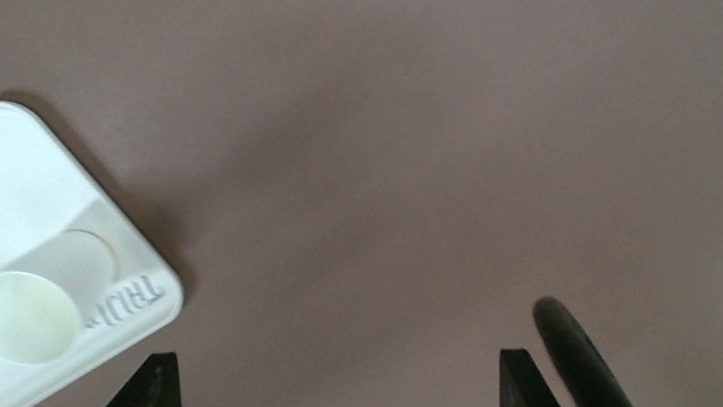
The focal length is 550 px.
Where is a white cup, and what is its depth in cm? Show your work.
Position in the image: (28, 309)
Endpoints: (21, 258), (71, 344)
Apparent size = sqrt((71 - 21)^2 + (344 - 258)^2) = 99 px
True size: about 6.9 cm
Depth = focal length * true size / apparent size = 550 * 6.9 / 99 = 38.3 cm
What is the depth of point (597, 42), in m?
0.396
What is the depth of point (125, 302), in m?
0.458
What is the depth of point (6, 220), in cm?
43.2
